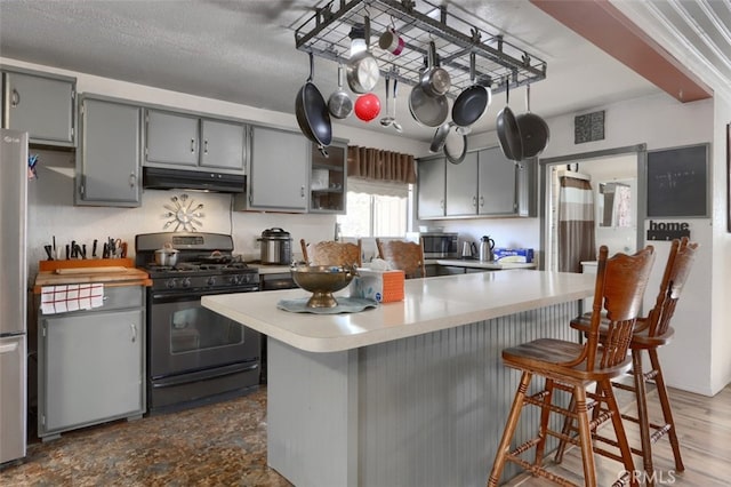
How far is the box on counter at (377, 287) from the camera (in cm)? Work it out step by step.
Opposite edges: (350, 284), (405, 287)
Physical span ≈ 21.6 cm
Apparent span = sqrt((405 - 350)^2 + (287 - 284)^2) = 55 px
Focal length ≈ 420 px
Depth = focal length * physical span / apparent span = 420 * 21.6 / 55 = 164.9 cm
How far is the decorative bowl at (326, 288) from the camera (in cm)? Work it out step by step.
Opposite edges: (291, 274), (355, 274)
Physical span ≈ 22.3 cm
Apparent span = 355 - 291 = 64 px
Depth = focal length * physical span / apparent span = 420 * 22.3 / 64 = 146.3 cm
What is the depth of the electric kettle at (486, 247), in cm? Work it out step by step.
Opposite edges: (487, 235), (486, 262)
Physical span ≈ 29.3 cm
Apparent span = sqrt((487 - 486)^2 + (262 - 235)^2) = 27 px
Depth = focal length * physical span / apparent span = 420 * 29.3 / 27 = 455.8 cm
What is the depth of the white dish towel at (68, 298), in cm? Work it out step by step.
Opposite edges: (41, 301), (104, 296)
Physical span ≈ 37.6 cm
Apparent span = sqrt((104 - 41)^2 + (301 - 296)^2) = 63 px
Depth = focal length * physical span / apparent span = 420 * 37.6 / 63 = 250.7 cm
